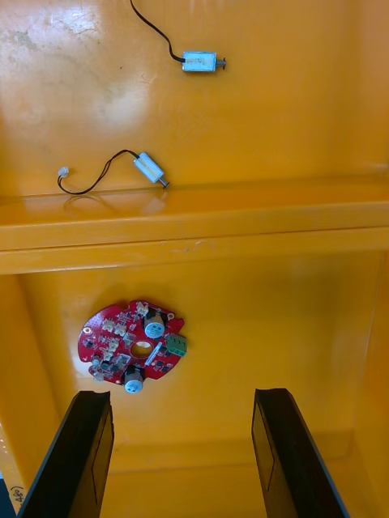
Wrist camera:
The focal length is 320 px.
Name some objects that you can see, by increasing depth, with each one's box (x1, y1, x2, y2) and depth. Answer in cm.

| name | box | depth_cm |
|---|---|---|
| yellow plastic bin | [0, 0, 389, 518] | 19.5 |
| red circuit board | [78, 300, 186, 384] | 26.9 |

